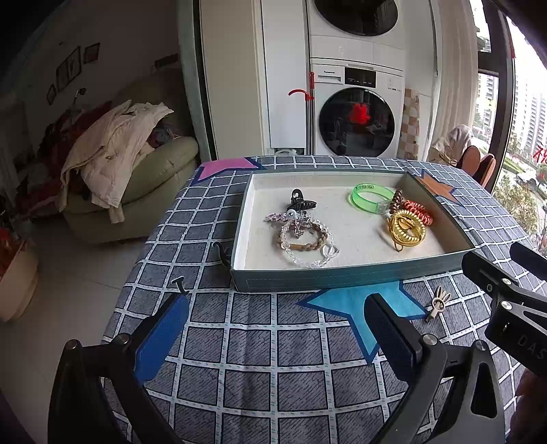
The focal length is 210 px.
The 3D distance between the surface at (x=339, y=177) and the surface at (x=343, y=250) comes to 163 millimetres.
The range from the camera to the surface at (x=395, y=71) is 837 millimetres.
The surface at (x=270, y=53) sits 907 millimetres from the camera.
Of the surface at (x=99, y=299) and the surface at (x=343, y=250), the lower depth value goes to the surface at (x=343, y=250).
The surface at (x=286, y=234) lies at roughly 265 millimetres from the camera.
